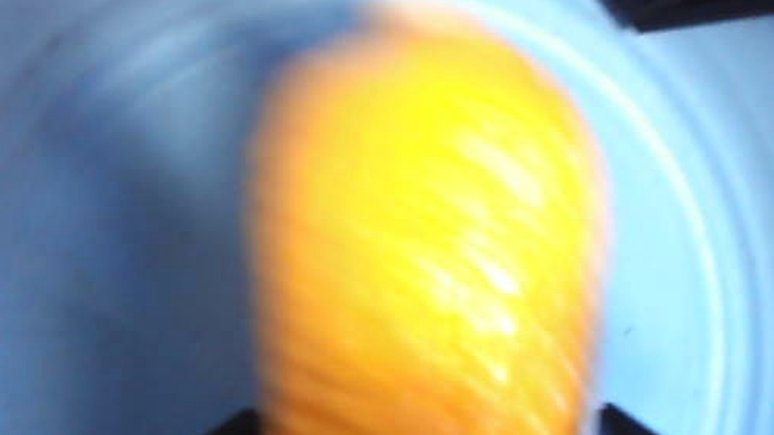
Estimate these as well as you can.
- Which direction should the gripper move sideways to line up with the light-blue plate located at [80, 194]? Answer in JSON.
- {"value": "left"}
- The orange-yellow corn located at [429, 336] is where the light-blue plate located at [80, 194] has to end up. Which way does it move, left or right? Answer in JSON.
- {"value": "right"}
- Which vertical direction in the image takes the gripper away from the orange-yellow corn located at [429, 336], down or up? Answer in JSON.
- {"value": "down"}
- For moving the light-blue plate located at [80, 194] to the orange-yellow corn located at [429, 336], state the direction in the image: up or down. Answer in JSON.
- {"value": "down"}
